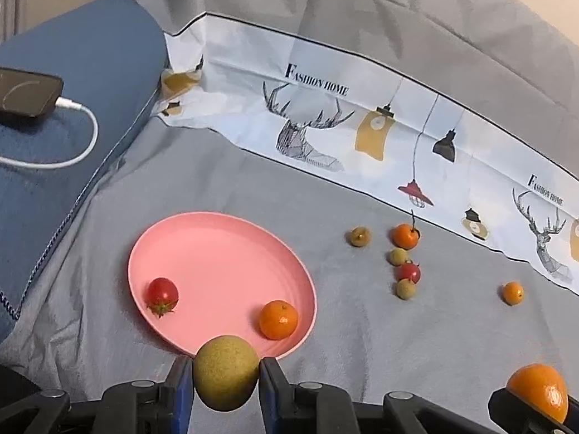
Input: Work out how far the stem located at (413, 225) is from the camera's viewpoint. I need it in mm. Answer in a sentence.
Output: The camera is separated from the stem located at (413, 225) by 638mm.
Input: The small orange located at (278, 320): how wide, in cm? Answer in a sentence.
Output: Side to side, the width of the small orange located at (278, 320) is about 4.3cm.
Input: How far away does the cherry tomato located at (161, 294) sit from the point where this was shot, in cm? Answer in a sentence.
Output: From the viewpoint of this photo, the cherry tomato located at (161, 294) is 38.3cm away.
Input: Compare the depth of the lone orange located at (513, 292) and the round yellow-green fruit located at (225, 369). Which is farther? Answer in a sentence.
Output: Given the lone orange located at (513, 292) and the round yellow-green fruit located at (225, 369), the farther one from the lens is the lone orange.
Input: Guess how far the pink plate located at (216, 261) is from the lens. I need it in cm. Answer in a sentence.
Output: The estimated depth of the pink plate located at (216, 261) from the camera is 45.8cm.
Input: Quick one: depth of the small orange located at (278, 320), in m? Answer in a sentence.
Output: Seen from the camera, the small orange located at (278, 320) lies at a depth of 0.399m.
